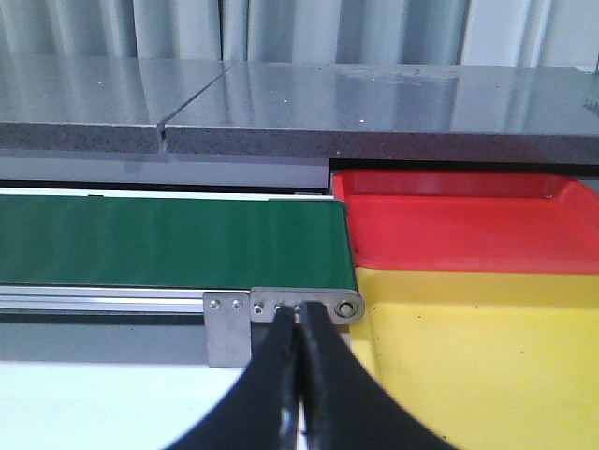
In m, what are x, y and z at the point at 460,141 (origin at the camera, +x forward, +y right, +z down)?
(0.591, 0.210, -0.093)

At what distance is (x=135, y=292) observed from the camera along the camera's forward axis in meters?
0.33

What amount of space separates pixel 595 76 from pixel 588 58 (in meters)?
0.15

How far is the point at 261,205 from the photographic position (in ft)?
1.47

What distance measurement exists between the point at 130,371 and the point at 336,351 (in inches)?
12.01

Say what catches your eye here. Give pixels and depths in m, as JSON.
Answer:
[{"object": "yellow tray", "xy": [477, 367], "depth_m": 0.350}, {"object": "red tray", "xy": [459, 220], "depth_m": 0.569}]

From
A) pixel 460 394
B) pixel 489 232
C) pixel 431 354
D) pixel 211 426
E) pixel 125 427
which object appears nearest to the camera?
pixel 211 426

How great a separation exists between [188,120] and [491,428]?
504mm

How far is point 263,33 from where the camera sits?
1.18 metres

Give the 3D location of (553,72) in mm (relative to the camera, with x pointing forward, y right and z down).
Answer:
(1043, 576, -316)

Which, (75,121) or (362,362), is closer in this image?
(362,362)

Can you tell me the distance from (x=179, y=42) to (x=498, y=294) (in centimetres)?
105.7

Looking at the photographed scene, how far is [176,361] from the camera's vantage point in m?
0.36

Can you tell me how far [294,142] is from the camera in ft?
1.98

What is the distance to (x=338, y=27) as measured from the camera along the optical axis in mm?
1179

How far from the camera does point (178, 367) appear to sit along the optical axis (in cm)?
35.3

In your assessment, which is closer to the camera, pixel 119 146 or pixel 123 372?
pixel 123 372

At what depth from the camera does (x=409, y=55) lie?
48.03 inches
